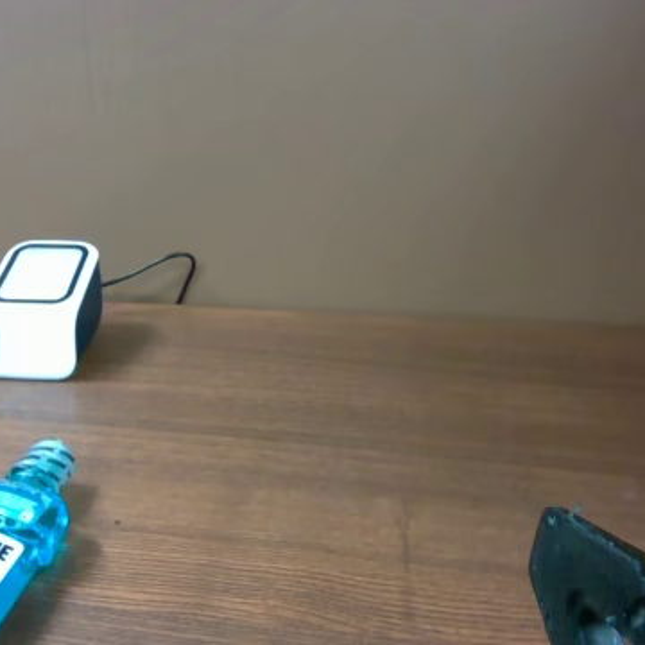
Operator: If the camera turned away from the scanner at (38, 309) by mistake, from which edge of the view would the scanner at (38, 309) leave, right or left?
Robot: left
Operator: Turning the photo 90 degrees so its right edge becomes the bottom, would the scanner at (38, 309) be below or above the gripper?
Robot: above
